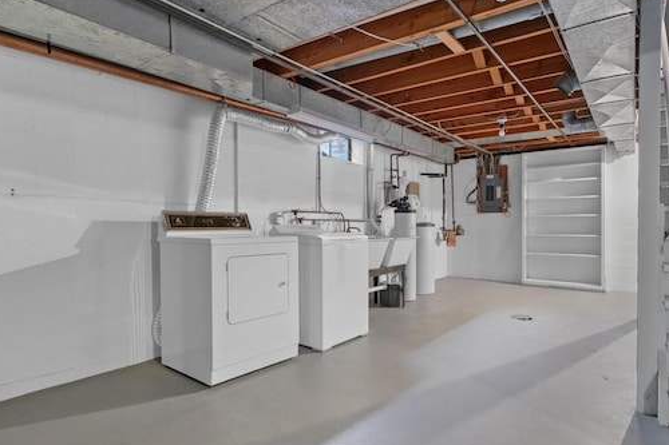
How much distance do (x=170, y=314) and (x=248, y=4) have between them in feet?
7.44

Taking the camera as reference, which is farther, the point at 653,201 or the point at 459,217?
the point at 459,217

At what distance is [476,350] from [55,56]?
12.6 feet

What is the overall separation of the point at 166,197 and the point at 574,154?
21.4 ft

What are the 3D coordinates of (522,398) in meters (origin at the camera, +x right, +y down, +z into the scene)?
(1.19, 1.11, 2.30)

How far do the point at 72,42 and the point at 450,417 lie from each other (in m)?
3.12

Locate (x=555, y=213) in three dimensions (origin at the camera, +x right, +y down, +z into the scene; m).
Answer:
(3.97, -0.17, 6.48)

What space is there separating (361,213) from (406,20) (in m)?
3.17

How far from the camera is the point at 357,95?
13.3 ft

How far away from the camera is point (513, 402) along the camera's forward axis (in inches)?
88.6

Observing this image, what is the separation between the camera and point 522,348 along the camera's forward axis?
320cm

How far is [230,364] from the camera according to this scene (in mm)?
2725

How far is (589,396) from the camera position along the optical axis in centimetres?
231

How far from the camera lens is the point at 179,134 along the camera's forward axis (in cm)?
342

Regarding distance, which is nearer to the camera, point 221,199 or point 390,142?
point 221,199

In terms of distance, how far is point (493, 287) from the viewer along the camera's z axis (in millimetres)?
6254

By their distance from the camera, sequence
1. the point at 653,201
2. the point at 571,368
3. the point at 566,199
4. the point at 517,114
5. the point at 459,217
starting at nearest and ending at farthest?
the point at 653,201 < the point at 571,368 < the point at 517,114 < the point at 566,199 < the point at 459,217

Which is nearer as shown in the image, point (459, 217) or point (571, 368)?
point (571, 368)

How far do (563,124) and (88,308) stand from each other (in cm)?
590

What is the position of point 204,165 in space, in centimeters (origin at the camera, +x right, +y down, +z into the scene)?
(-117, -52, 347)

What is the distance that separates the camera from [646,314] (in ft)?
6.95

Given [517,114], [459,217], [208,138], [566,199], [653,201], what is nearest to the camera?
[653,201]

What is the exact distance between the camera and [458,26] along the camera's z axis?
2.56m
